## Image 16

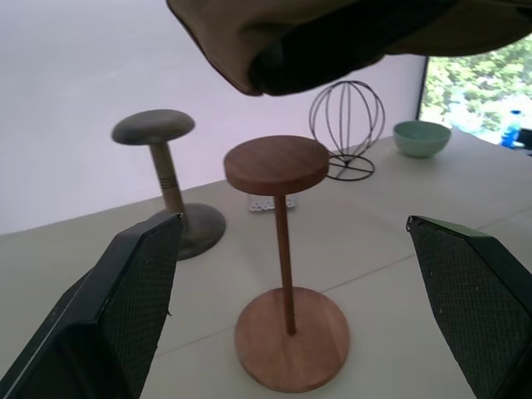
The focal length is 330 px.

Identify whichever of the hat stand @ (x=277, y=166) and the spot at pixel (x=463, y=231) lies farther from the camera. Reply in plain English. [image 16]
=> The hat stand @ (x=277, y=166) is more distant.
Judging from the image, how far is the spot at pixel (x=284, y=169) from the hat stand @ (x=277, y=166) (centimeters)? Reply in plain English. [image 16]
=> ~1.0 centimeters
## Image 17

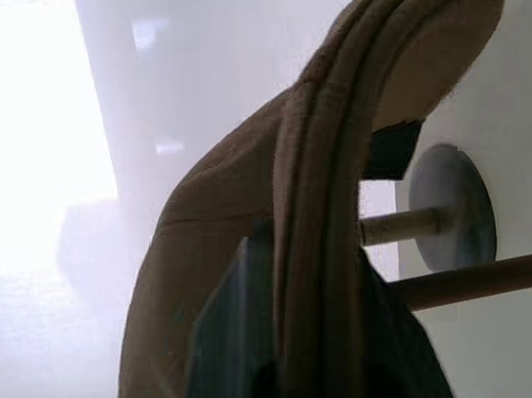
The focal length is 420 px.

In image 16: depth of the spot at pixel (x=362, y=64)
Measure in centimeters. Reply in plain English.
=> Roughly 17.2 centimeters.
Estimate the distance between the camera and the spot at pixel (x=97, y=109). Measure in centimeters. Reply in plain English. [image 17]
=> 64.3 centimeters.
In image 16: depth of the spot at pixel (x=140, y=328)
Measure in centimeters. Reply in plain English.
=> I'd say 7.0 centimeters.
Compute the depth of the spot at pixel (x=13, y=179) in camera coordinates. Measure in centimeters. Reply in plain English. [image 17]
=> Depth: 66.5 centimeters.
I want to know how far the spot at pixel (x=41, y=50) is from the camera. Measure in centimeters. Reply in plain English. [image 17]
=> 61.2 centimeters, roughly.
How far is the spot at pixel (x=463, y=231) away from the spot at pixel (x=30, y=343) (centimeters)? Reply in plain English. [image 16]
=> It's about 9.3 centimeters.
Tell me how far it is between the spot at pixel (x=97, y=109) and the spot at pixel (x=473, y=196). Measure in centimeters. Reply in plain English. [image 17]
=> About 53.3 centimeters, straight-line.
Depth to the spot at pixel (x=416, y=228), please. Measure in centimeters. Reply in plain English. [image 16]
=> Approximately 9.8 centimeters.
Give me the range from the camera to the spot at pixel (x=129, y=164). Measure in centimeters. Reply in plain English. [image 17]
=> 67.2 centimeters from the camera.
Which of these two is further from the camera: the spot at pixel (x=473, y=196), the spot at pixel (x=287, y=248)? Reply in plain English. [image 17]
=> The spot at pixel (x=473, y=196) is the more distant one.
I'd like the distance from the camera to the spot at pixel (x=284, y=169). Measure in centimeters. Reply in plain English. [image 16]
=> About 24.8 centimeters from the camera.
